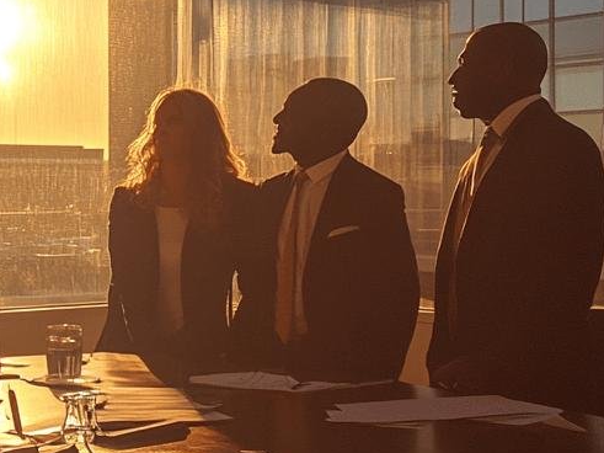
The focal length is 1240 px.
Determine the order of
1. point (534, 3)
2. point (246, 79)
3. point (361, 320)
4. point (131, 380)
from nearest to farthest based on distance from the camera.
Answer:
1. point (131, 380)
2. point (361, 320)
3. point (534, 3)
4. point (246, 79)

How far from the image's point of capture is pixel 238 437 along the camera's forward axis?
2.23 meters

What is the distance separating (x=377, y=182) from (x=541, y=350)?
0.89 metres

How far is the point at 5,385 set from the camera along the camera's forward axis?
2.79 m

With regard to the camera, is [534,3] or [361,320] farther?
[534,3]

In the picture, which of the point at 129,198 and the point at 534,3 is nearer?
the point at 129,198

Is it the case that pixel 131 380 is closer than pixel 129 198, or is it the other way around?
pixel 131 380

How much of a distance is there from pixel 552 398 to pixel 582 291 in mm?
389

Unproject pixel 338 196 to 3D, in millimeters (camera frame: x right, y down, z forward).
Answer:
(105, -92, 3830)

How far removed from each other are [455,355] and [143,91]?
3888 mm

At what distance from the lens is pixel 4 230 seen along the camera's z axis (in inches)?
251

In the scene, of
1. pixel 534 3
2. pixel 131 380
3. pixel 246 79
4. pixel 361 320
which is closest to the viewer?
pixel 131 380

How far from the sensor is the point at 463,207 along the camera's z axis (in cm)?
371

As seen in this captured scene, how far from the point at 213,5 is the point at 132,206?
344 centimetres

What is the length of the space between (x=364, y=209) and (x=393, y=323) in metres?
0.41

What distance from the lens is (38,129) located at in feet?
21.5

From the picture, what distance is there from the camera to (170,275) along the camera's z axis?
3762 mm

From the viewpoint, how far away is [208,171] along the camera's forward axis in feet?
12.7

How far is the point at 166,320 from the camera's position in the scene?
3.73 m

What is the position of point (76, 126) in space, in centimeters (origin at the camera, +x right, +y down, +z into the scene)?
(-123, -55, 675)

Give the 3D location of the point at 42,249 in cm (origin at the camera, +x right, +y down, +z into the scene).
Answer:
(-138, 13, 656)

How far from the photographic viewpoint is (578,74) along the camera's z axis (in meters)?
5.56

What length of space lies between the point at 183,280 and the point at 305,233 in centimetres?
40
